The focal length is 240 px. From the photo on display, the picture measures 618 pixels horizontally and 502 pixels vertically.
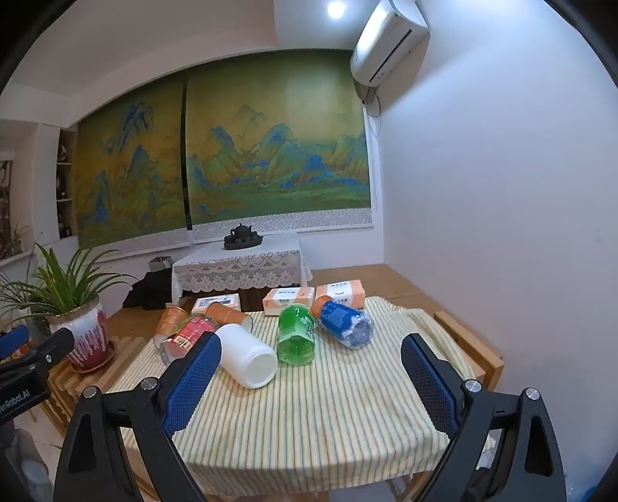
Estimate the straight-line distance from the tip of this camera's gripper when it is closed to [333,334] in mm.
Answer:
304

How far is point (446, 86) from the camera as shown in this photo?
29.04 inches

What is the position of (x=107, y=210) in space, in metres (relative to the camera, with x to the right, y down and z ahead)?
(-1.919, -0.540, 1.612)

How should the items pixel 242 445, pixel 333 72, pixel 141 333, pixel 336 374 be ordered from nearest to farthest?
pixel 242 445
pixel 336 374
pixel 141 333
pixel 333 72

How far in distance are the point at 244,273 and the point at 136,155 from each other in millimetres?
1608

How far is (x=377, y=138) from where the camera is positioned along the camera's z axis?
1.698 meters

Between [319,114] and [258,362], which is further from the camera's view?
[319,114]

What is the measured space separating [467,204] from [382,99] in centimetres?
115.7

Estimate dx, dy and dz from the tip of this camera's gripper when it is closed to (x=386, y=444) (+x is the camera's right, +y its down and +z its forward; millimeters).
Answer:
(86, 166, 76)

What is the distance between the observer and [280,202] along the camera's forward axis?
71.23 inches

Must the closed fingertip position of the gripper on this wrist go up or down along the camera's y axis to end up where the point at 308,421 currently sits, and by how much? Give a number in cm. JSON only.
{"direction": "down", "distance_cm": 15.8}

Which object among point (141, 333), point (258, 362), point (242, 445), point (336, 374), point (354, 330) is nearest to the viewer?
point (242, 445)

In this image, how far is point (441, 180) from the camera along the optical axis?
1018mm

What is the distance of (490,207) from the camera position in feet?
2.342

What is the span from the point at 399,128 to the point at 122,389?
5.904 feet

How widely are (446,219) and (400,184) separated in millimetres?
549

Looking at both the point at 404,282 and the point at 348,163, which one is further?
the point at 348,163

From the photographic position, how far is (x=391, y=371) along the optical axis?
33.0 centimetres

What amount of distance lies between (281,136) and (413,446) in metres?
1.945

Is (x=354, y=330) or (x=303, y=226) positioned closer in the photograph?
(x=354, y=330)

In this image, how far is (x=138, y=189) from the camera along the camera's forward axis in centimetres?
161.1

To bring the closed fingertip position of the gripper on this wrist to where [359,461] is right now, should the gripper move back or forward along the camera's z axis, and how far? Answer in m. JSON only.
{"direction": "forward", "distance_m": 0.064}

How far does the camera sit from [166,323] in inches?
16.11

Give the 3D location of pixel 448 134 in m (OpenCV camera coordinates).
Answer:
(0.661, -0.632, 0.862)

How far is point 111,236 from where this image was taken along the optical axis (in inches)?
66.08

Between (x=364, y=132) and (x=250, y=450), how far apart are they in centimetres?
205.4

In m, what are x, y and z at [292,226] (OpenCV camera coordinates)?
(-0.137, -0.327, 1.871)
